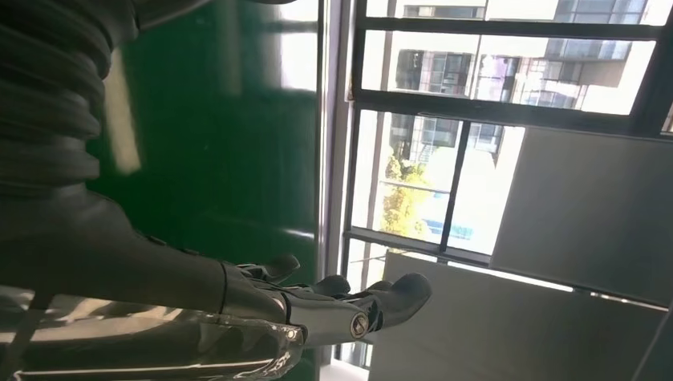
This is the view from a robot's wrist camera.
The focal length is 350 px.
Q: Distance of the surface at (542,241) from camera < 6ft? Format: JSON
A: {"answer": false}
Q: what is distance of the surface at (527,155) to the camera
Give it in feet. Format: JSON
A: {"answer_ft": 8.9}
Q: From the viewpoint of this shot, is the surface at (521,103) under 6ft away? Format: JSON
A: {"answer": false}
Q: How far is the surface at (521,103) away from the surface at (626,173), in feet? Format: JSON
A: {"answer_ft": 2.9}
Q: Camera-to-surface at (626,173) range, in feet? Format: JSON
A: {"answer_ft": 8.2}
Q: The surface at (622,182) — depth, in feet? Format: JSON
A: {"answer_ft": 8.2}
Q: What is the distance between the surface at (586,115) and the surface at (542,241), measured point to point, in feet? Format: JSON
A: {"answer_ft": 3.3}
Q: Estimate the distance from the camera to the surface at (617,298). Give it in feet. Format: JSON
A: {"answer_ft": 8.8}
